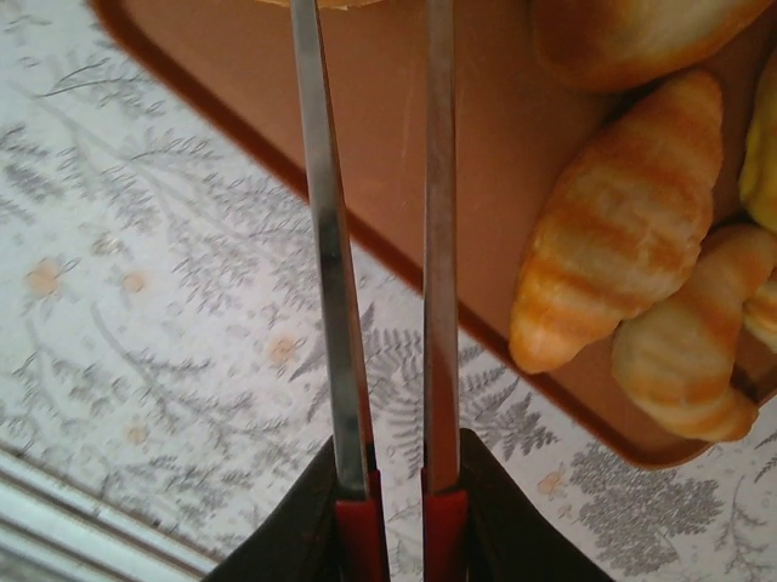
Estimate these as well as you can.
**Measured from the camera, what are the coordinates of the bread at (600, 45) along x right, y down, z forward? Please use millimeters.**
77, -92, 172

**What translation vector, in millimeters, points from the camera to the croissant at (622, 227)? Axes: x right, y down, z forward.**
89, -26, 181

